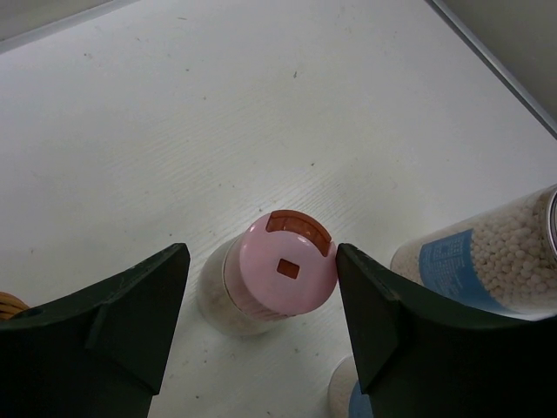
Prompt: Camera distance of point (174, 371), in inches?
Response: 8.9 inches

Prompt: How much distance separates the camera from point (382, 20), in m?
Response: 0.347 meters

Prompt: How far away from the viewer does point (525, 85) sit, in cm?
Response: 36.4 centimeters

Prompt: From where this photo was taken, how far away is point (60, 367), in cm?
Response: 6.3 centimeters

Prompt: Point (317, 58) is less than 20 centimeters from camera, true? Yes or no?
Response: no

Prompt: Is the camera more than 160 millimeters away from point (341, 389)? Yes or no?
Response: yes

